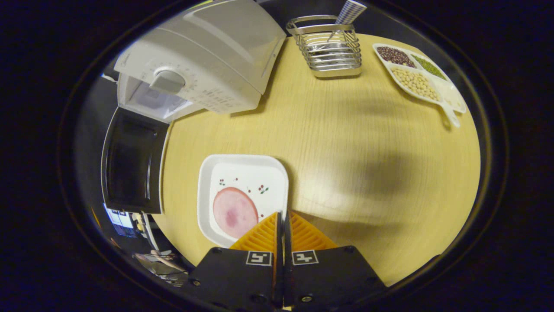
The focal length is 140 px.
more remote of the square white plate near (x=256, y=177) and the spot at pixel (x=316, y=225): The square white plate near (x=256, y=177).
farther of the spot at pixel (x=295, y=64) and the spot at pixel (x=201, y=156): The spot at pixel (x=201, y=156).
depth to the spot at pixel (x=281, y=107): 7.6 inches.
